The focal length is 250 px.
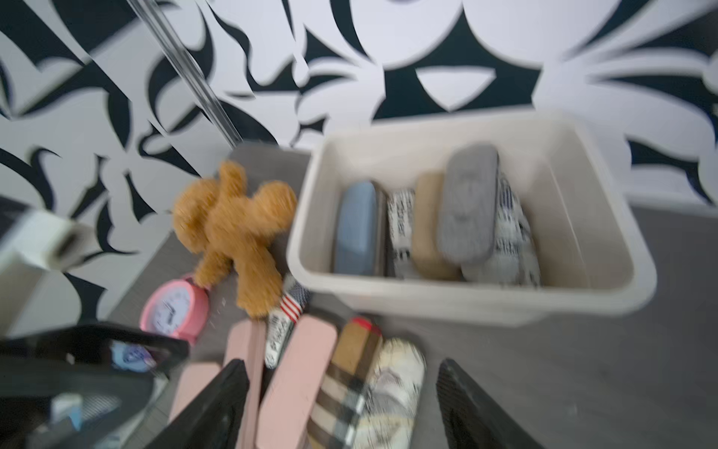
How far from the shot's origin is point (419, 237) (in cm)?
32.0

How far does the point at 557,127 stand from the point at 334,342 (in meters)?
0.381

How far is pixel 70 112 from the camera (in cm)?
45.0

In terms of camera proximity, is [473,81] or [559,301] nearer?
[559,301]

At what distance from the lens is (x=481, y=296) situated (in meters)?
0.215

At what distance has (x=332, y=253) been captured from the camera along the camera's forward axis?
13.88 inches

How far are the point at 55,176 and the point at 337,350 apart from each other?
1.893 feet

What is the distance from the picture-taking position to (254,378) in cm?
34.7

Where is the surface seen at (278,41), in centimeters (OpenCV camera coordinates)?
(-13.1, -32.4, 47.4)

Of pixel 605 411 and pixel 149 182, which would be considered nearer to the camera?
pixel 605 411

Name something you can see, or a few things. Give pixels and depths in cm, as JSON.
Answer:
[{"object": "blue case", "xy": [355, 229], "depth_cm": 35.6}, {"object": "pink alarm clock", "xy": [174, 311], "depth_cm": 45.0}, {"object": "grey felt case", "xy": [468, 206], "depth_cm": 29.0}]

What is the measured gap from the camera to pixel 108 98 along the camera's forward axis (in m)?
0.493

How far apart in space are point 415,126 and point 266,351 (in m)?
0.368

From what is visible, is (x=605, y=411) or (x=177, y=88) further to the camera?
(x=177, y=88)

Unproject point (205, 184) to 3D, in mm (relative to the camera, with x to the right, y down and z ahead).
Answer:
(-282, -77, 498)

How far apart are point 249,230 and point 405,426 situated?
35.1cm

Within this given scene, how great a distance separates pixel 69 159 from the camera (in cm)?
46.2

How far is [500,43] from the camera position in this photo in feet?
1.144
